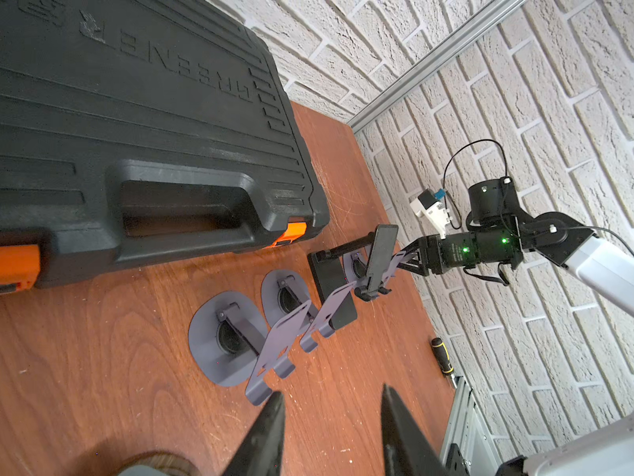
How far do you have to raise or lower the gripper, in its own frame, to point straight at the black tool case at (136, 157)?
up 5.5 cm
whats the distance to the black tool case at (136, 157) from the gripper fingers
20.0 cm
